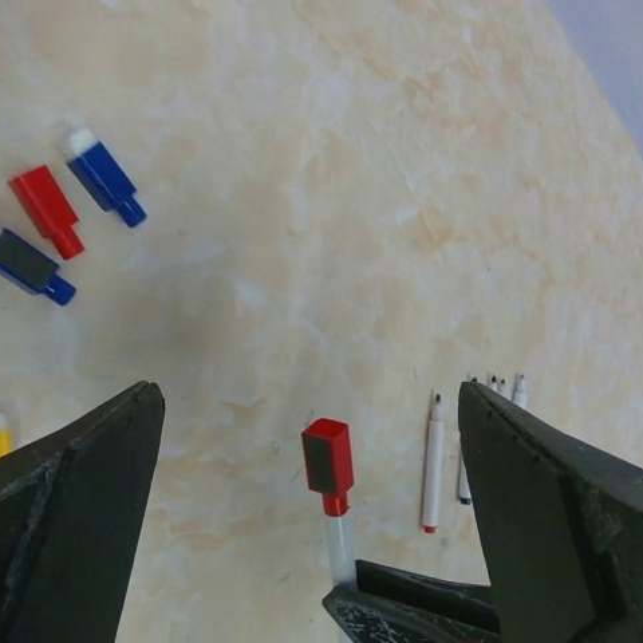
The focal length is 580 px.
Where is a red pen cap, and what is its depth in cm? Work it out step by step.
Position in the image: (328, 458)
Edge pixels: (307, 470), (351, 464)
Span in pixels = √((351 - 307)² + (470 - 464)²) = 44 px
True span ≈ 1.5 cm
Depth = focal length · true span / span in pixels = 580 · 1.5 / 44 = 19.8 cm
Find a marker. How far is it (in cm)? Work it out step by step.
Position in the image: (434, 442)
Edge pixels: (429, 532), (439, 395)
Span in pixels = √((439 - 429)² + (532 - 395)²) = 137 px
True span ≈ 8.7 cm
Depth = focal length · true span / span in pixels = 580 · 8.7 / 137 = 36.8 cm
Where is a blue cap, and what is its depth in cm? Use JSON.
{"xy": [59, 291], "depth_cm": 21.3}
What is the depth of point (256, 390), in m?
0.283
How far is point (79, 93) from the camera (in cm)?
22.5
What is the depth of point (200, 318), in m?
0.262
